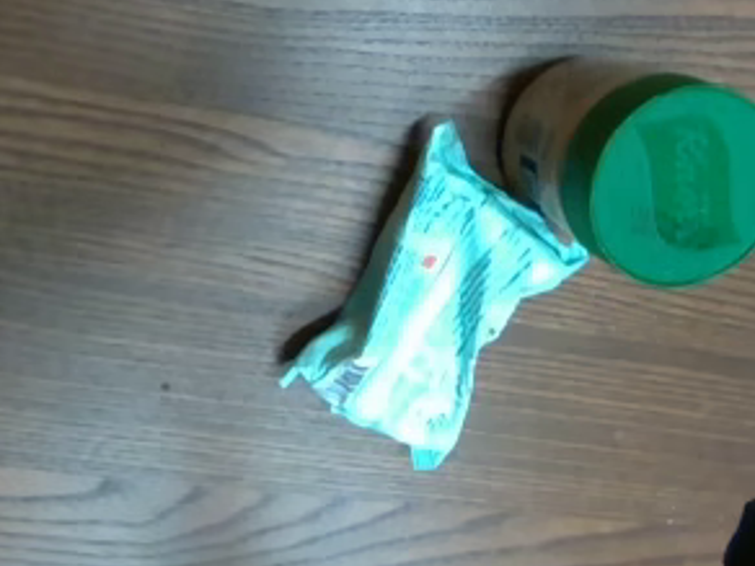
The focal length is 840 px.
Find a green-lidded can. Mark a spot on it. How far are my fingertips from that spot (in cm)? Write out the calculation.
Where the fingertips would meet: at (319, 531), depth ≈ 9.5 cm
Green-lidded can: at (645, 158), depth ≈ 25.4 cm
Forward = object depth − fingertip depth = 25.4 − 9.5 = 15.9 cm
Right of the fingertips ≈ 9.7 cm
Down from the fingertips ≈ -5.7 cm
Total distance = √(forward² + right² + down²) = √(15.9² + 9.7² + (-5.7)²) = 19.5 cm
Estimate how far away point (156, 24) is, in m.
0.305
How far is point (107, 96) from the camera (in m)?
0.310
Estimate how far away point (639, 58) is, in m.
0.332
